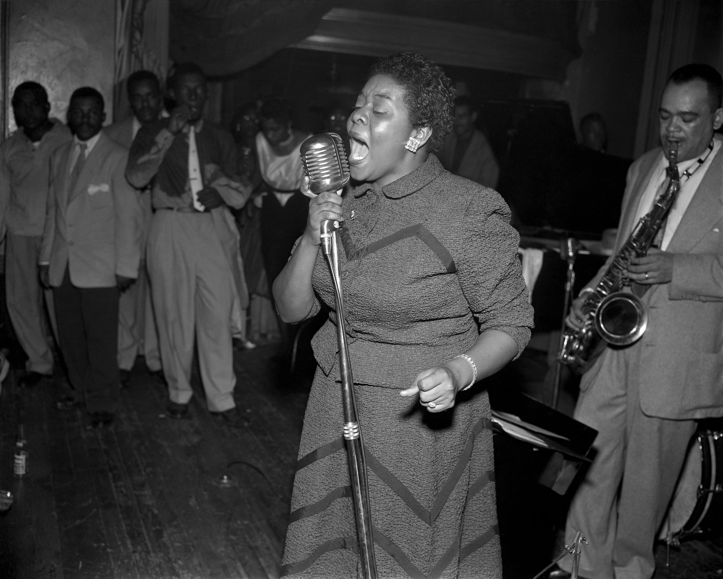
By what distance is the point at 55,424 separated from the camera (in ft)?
15.4

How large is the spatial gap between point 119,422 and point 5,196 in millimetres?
1873

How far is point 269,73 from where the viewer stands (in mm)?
8969

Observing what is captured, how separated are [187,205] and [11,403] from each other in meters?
1.73

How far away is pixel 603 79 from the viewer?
9023 mm

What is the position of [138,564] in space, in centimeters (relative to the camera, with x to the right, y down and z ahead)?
(-92, 114, 320)

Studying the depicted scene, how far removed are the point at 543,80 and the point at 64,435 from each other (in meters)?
7.47

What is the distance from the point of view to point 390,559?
1.99 m

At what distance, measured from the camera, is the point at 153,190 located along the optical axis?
4.84 meters

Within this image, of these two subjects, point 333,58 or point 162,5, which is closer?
point 162,5

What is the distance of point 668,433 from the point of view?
3043 mm

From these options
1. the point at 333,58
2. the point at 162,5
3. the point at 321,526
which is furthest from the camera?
the point at 333,58

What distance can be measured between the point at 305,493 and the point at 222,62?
19.6ft

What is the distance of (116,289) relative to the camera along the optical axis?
4832mm

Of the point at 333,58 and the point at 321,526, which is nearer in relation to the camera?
the point at 321,526

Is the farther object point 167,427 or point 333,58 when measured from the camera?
point 333,58

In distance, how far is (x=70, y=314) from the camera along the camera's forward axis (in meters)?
4.85

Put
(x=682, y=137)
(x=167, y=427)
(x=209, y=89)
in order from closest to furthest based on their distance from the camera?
1. (x=682, y=137)
2. (x=167, y=427)
3. (x=209, y=89)

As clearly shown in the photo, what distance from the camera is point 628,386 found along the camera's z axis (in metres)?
3.08

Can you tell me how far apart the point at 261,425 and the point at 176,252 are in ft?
3.92

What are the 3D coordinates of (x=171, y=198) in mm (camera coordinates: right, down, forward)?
(-1173, -562, 4781)

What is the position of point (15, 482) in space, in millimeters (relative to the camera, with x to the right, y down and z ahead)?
(-1750, 973, 3916)

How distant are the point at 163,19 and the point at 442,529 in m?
5.99
